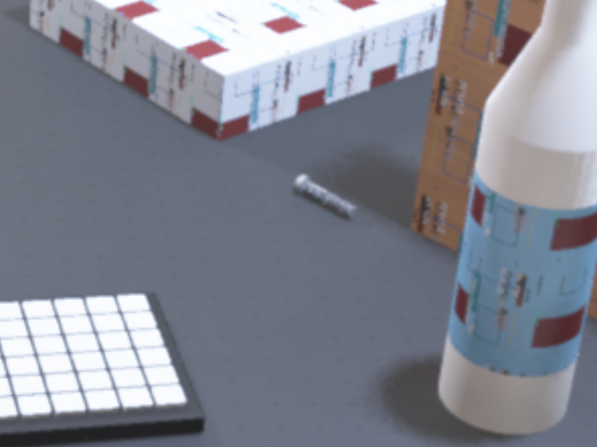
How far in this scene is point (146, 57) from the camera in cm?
155.8

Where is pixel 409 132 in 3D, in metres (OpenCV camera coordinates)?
(0.079, -0.065, 1.568)

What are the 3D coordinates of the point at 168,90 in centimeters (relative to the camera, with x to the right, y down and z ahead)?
(-9.1, -9.4, 155.0)

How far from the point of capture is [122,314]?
1.300 metres

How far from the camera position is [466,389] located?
1256mm

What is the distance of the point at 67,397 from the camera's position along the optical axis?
1.217 metres

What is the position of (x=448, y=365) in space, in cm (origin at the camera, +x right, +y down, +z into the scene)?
(8.7, 8.2, 126.8)

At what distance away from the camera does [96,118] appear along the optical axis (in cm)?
153.8

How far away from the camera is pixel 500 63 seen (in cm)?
135.4

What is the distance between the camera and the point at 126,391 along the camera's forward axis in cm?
122.8

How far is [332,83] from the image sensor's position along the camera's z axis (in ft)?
5.204

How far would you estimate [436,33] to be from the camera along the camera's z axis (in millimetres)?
1646
